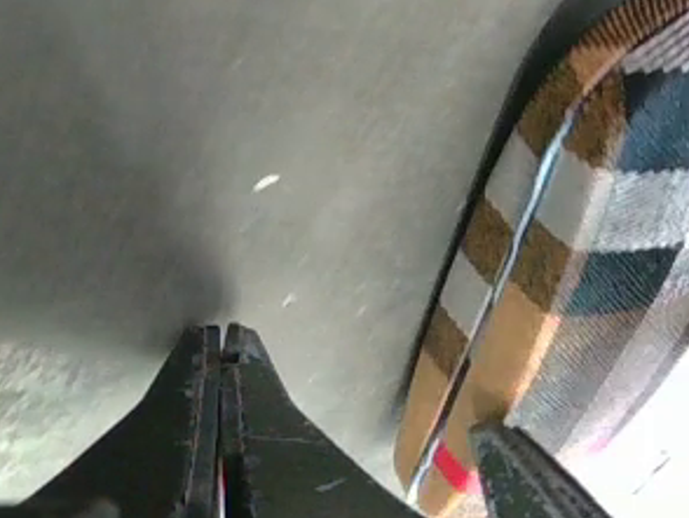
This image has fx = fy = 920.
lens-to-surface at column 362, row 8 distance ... 121 millimeters
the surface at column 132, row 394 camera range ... 146 millimeters
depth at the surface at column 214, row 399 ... 110 millimeters
